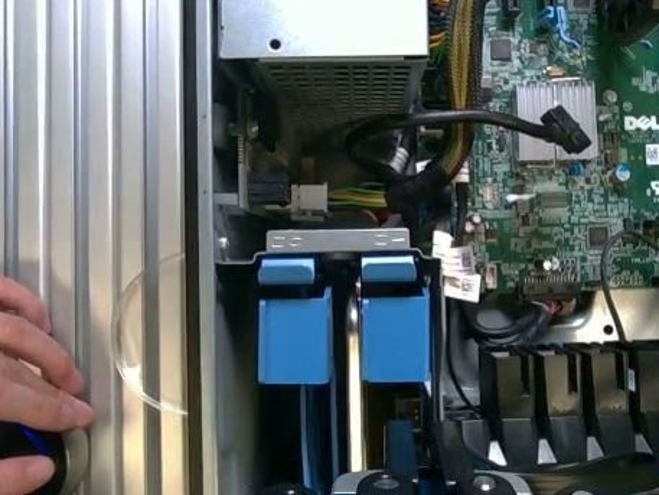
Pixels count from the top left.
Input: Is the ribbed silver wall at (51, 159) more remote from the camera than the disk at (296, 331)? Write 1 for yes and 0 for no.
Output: 1
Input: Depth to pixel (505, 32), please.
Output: 31.2 cm.
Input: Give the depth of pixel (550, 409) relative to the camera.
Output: 23.6 cm.
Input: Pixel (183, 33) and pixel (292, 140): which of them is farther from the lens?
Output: Pixel (292, 140).
